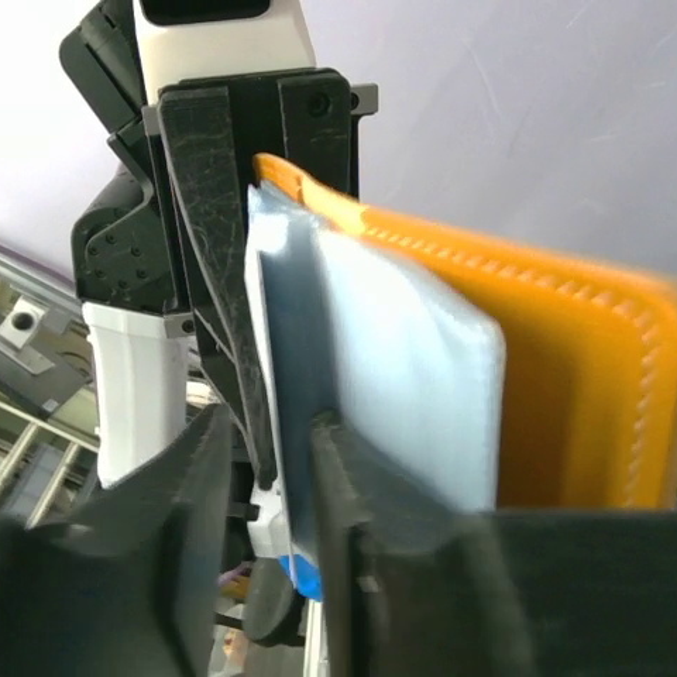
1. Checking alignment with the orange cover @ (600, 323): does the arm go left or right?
right
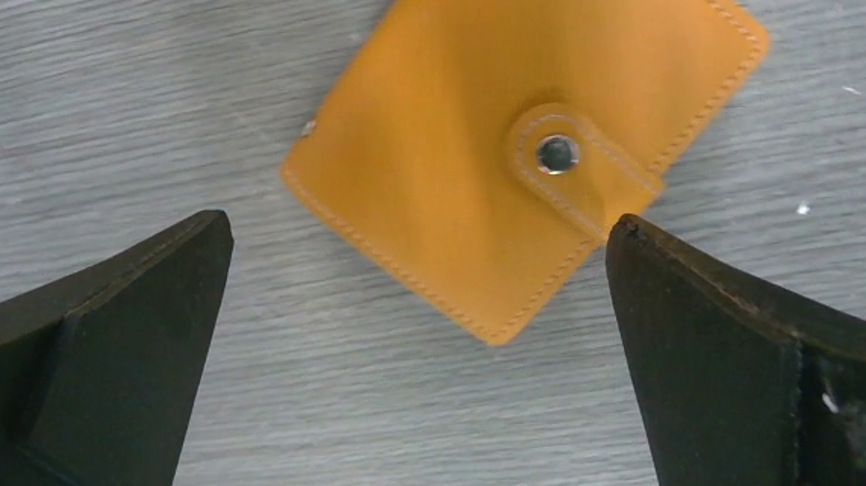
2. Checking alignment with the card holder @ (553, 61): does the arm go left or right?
right
